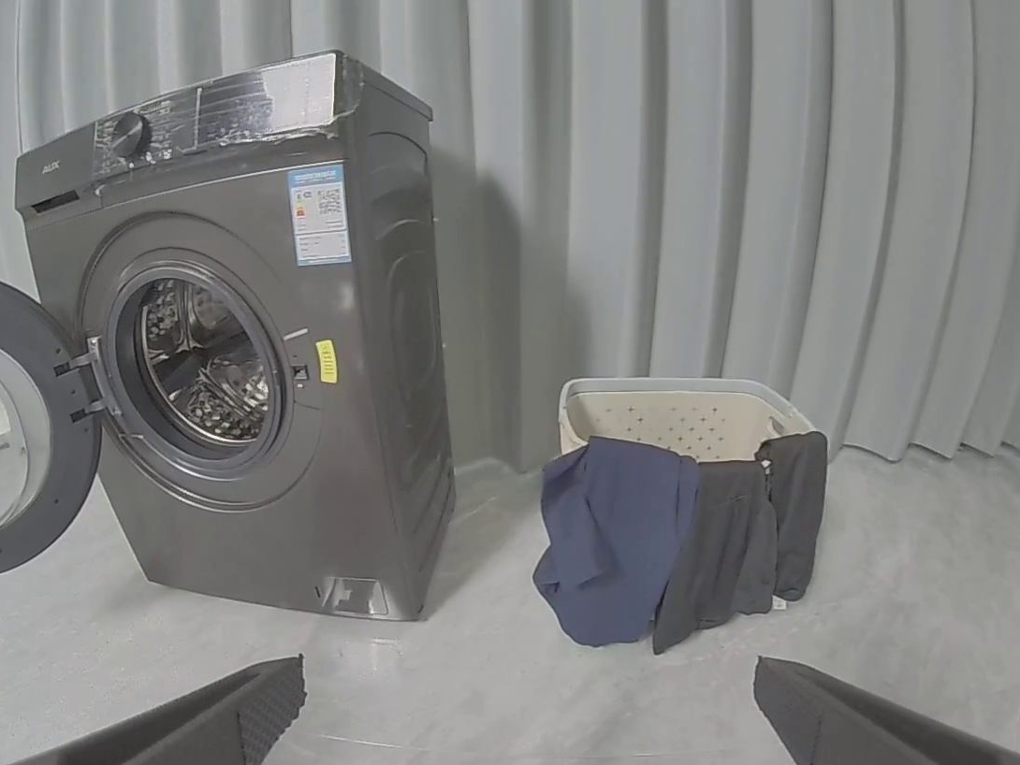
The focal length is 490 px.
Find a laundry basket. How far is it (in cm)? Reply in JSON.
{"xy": [693, 417], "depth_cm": 88.0}
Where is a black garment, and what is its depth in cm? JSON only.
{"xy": [724, 577], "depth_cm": 66.4}
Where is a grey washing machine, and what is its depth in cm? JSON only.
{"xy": [231, 338], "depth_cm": 85.8}
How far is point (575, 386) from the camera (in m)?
0.860
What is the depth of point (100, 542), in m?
0.957
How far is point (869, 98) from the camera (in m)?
0.820
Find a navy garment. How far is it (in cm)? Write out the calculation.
Location: (619, 502)
Edge pixels: (548, 536), (679, 550)
Span in the image = sqrt((679 - 548)^2 + (550 - 536)^2) = 132 px
Real span ≈ 18.4 cm
Depth = focal length * real span / span in the image = 490 * 18.4 / 132 = 68.3 cm
